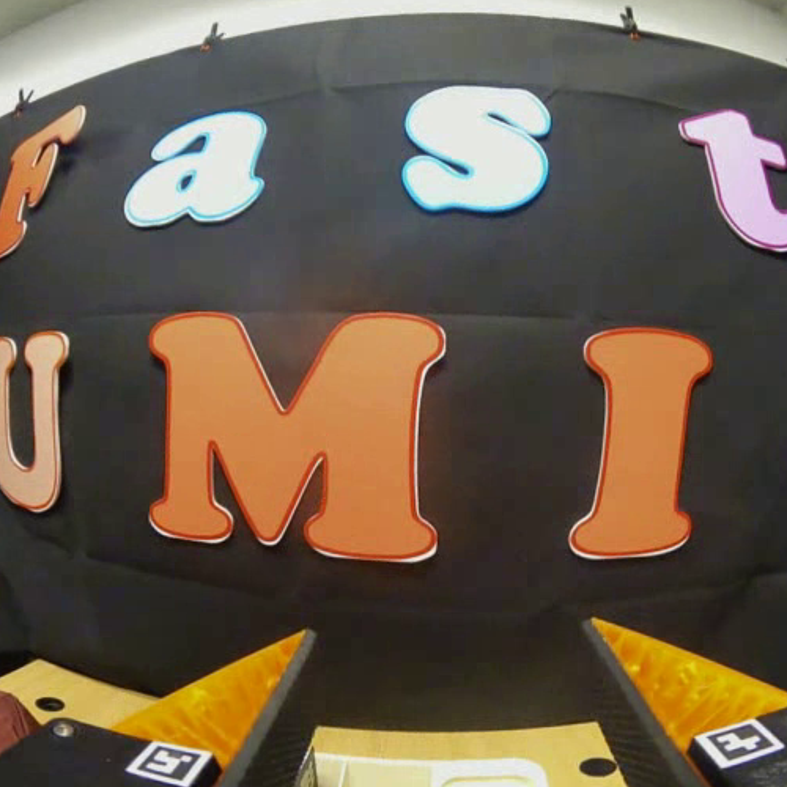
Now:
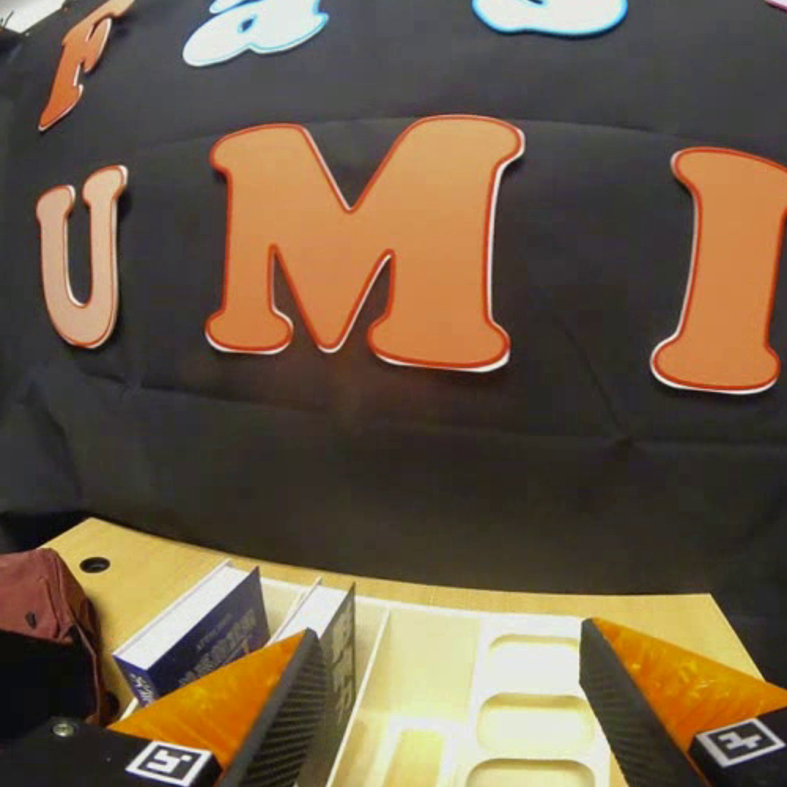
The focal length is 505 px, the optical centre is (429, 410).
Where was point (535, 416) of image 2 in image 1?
[465, 593]
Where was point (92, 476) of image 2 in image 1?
[39, 624]
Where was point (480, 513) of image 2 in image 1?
[421, 676]
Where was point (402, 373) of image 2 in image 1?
[339, 562]
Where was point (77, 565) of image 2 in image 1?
[33, 704]
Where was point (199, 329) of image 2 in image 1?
[142, 512]
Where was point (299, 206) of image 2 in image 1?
[235, 405]
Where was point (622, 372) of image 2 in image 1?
[543, 550]
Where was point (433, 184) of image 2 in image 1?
[362, 388]
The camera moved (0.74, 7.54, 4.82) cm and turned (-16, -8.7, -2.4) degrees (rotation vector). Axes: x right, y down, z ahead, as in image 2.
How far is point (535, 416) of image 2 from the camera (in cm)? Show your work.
In image 1: (465, 593)
Lens distortion: too large to triangulate
Depth by eye ≈ 51.9 cm
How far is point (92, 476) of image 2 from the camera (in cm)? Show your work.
In image 1: (39, 624)
Lens distortion: too large to triangulate
Depth by eye ≈ 71.6 cm
